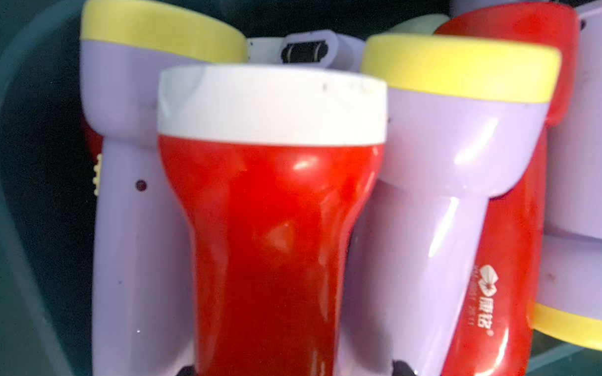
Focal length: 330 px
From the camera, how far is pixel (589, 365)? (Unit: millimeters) 228
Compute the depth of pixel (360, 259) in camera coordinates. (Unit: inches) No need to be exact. 4
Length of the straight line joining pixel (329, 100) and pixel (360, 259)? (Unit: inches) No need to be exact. 2
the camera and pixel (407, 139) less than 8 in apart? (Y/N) Y
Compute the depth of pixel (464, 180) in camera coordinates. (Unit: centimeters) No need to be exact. 8
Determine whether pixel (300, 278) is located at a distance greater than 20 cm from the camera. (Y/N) N
